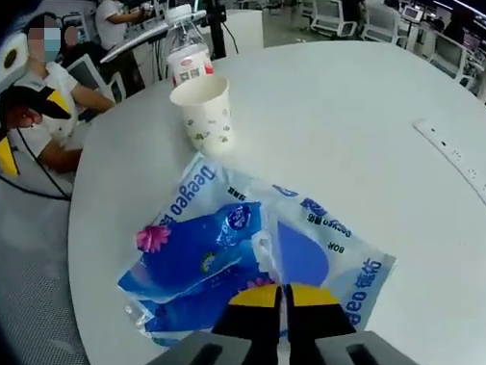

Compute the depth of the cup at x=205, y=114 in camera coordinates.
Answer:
19.1 cm
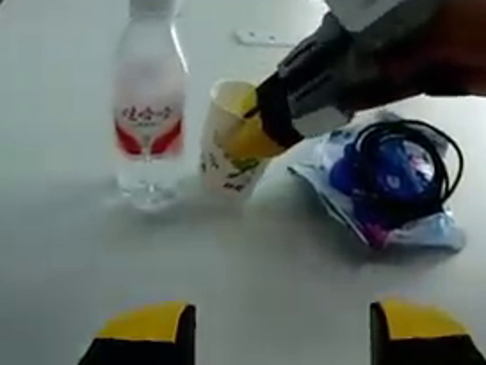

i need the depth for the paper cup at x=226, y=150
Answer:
26.9 cm
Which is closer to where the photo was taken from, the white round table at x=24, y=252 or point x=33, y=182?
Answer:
The white round table at x=24, y=252
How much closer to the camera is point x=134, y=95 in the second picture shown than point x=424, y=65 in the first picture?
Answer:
21.6 cm
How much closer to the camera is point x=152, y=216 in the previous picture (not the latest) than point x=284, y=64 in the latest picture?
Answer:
3.7 cm
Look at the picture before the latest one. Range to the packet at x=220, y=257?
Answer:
15.2 cm
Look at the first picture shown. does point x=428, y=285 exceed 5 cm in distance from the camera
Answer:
Yes
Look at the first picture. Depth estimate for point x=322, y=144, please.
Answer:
23.2 cm
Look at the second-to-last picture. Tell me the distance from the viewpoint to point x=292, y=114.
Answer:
27.5 cm
